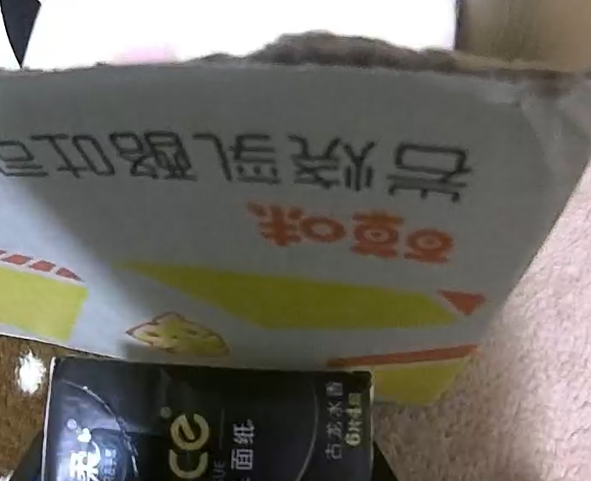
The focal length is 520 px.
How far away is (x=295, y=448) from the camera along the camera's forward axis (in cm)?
9.0

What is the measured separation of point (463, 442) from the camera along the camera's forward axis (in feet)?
0.43

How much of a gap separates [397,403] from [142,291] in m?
0.08

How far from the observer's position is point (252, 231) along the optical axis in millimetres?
65

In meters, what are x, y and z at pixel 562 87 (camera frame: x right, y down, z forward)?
(0.022, -0.013, 0.038)

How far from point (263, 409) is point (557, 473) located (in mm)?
94

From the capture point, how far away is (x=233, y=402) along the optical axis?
0.300 ft

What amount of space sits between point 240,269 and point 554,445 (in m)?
0.11

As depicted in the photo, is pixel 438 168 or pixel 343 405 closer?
pixel 438 168

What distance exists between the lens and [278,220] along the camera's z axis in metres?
0.06

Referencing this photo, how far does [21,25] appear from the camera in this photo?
0.15m

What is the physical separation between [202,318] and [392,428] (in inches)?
2.67

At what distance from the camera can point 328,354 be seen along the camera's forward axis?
0.340 feet

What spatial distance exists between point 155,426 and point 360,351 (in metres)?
0.04

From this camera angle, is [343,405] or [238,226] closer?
[238,226]

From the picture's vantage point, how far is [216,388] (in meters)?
0.09

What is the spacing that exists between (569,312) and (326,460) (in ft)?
0.33

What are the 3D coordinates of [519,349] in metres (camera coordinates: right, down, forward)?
(0.067, 0.030, 0.142)

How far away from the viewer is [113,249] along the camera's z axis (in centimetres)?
7.5

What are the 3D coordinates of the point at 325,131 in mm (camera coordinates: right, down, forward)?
(3, -10, 47)

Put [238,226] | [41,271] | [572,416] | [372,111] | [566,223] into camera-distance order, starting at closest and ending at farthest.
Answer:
[372,111]
[238,226]
[41,271]
[572,416]
[566,223]

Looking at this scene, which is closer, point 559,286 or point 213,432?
point 213,432

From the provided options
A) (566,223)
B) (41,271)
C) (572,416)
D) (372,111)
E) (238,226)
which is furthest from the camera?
(566,223)
